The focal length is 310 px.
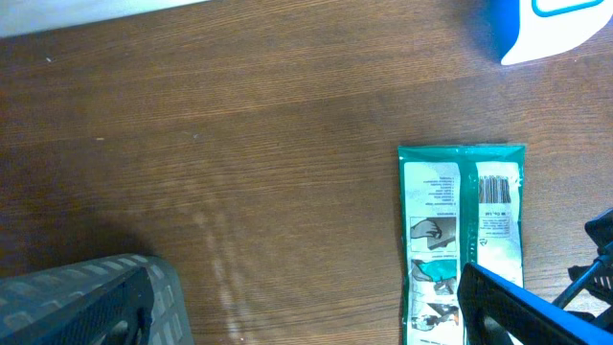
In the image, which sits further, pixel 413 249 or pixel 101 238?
pixel 101 238

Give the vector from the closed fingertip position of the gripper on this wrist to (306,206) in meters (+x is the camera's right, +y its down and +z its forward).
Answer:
(-0.002, 0.006, 0.281)

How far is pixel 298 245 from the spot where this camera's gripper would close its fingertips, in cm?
28.6

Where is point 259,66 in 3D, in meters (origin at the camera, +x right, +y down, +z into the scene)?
(-0.061, -0.133, 0.388)

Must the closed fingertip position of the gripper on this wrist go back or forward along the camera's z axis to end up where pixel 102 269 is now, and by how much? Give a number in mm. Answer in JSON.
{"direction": "forward", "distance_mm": 191}

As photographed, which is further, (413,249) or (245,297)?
(245,297)

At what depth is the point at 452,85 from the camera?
370 mm

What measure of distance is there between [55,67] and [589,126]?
669 mm

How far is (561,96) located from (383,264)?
0.943ft

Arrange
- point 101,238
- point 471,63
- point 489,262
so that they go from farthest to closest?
point 101,238, point 471,63, point 489,262

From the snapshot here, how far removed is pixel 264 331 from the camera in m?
0.38

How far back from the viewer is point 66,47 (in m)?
0.41

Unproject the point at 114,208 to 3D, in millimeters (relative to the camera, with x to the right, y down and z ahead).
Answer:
(-247, 45, 394)

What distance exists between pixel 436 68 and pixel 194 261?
0.38 metres

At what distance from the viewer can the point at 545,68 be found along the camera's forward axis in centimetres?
36.2

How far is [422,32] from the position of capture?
374 millimetres

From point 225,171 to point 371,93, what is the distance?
20.2cm

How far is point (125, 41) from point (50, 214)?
9.65 inches

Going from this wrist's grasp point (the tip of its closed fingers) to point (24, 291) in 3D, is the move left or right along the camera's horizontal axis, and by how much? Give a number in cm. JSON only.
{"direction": "left", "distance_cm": 20.2}

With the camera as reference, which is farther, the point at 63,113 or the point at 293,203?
the point at 63,113

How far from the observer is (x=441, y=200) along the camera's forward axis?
348 millimetres

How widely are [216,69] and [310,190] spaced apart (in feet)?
0.63

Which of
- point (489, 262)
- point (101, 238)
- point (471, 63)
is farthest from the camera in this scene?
point (101, 238)

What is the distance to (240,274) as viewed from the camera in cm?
37.9

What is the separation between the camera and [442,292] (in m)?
0.34

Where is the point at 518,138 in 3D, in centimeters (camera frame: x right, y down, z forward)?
(24.7, -4.1, 36.2)

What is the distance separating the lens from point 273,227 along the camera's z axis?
1.242 feet
